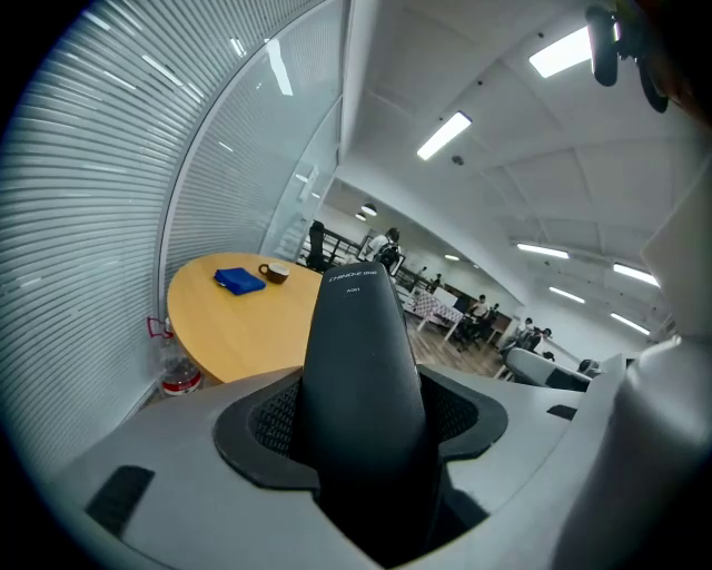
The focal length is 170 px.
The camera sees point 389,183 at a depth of 11 ft.
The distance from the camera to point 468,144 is 8 ft.
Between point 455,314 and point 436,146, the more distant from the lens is point 455,314.
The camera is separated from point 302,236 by 10 ft.
